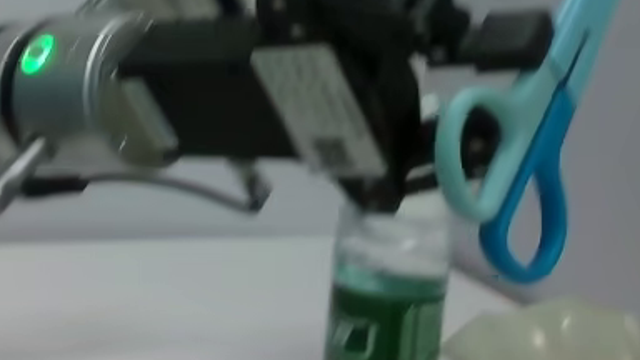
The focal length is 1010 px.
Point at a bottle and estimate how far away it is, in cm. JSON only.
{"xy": [390, 259], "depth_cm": 49.4}
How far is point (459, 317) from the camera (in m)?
0.736
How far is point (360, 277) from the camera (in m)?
0.498
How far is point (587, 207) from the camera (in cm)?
73.2
